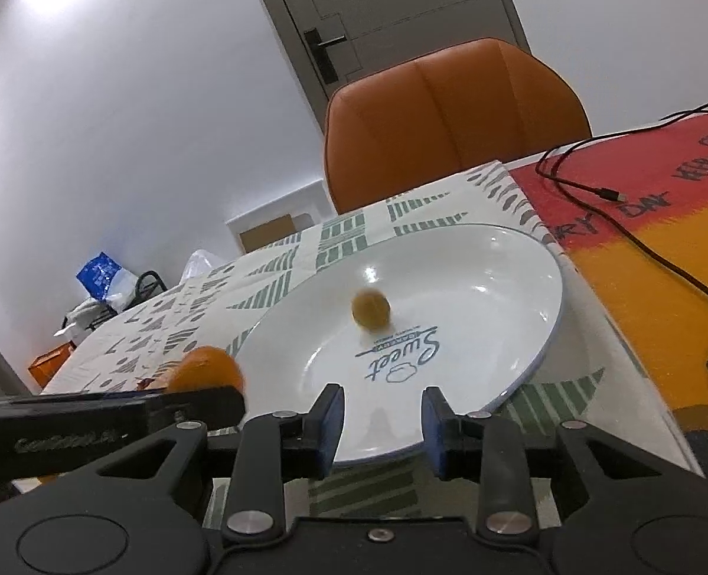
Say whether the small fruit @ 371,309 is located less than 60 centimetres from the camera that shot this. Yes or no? Yes
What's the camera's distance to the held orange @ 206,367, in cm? About 20.3 centimetres
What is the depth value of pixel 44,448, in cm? About 9.9 centimetres
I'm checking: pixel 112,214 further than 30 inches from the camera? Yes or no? Yes
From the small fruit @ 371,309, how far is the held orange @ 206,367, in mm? About 127 millimetres
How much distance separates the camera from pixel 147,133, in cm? About 167.8 centimetres
